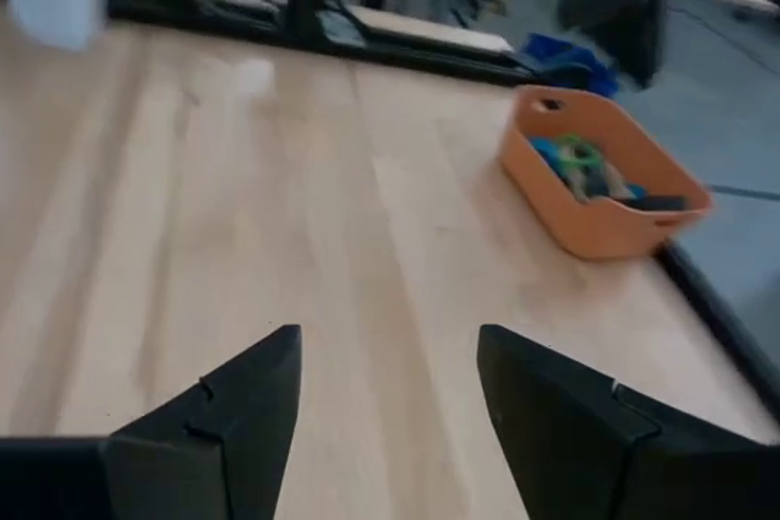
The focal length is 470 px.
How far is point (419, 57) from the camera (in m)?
0.64
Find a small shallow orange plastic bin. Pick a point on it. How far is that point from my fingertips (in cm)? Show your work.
Where the fingertips would meet: at (388, 343), depth ≈ 10.9 cm
Small shallow orange plastic bin: at (605, 231), depth ≈ 42.9 cm
Forward = object depth − fingertip depth = 42.9 − 10.9 = 32.0 cm
Right of the fingertips ≈ 23.1 cm
Down from the fingertips ≈ -4.7 cm
Distance = √(forward² + right² + down²) = √(32.0² + 23.1² + (-4.7)²) = 39.7 cm
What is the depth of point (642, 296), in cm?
45.1
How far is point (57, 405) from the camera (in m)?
0.26
